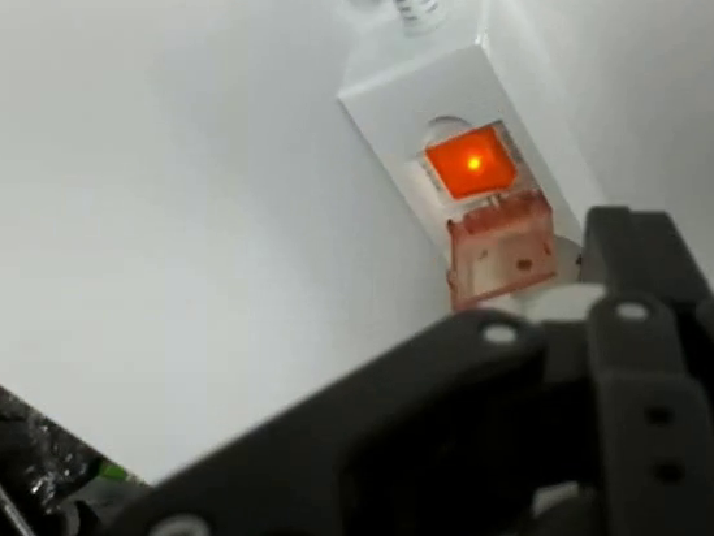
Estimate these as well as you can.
From this photo, how wide is the orange switch located at (x=471, y=159)? (in meters) I'd say 0.021 meters.
the depth at the orange switch located at (x=471, y=159)? (in meters) Around 0.272 meters.
